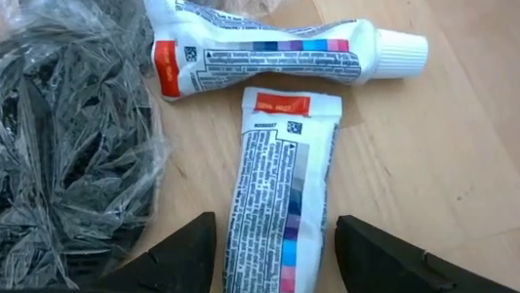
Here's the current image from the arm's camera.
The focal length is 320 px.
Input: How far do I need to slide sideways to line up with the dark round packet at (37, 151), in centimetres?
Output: 7.3 centimetres left or so.
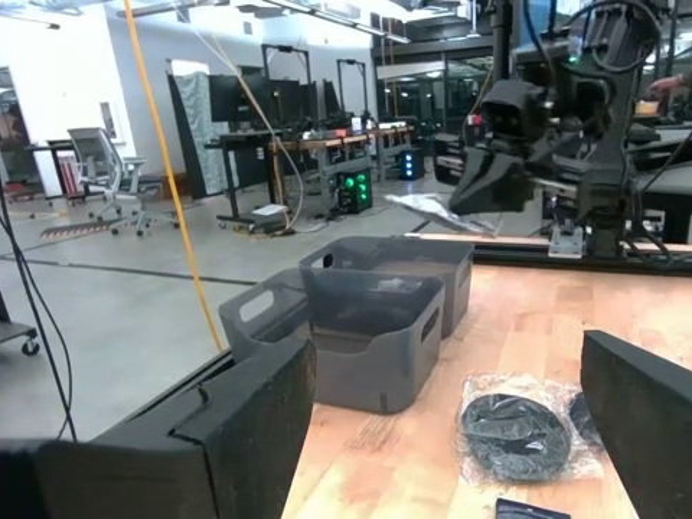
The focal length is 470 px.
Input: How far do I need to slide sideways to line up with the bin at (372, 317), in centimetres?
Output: 4.8 centimetres left or so.
